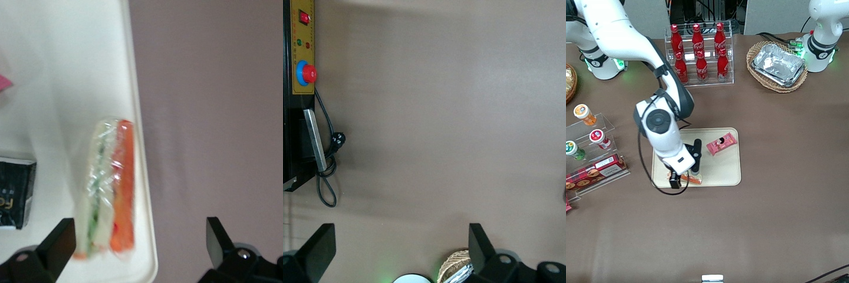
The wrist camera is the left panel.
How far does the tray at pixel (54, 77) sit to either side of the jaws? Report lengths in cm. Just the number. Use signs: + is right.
-10.6
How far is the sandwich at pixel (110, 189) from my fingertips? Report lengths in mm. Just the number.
101
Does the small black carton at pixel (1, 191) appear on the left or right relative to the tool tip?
left
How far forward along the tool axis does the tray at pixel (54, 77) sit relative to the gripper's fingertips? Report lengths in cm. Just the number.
11.4
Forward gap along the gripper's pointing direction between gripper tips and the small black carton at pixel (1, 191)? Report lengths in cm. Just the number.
7.2
